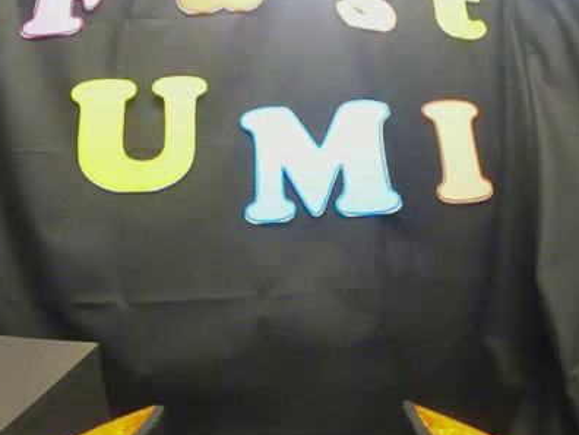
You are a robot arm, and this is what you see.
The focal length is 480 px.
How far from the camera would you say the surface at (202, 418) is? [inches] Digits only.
40.6

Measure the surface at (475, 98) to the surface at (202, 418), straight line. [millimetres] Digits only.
1164

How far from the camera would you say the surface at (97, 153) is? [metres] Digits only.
1.080

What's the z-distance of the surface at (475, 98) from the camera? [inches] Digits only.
46.8

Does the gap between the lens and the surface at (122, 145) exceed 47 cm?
yes

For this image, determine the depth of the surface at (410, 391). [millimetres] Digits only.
1088

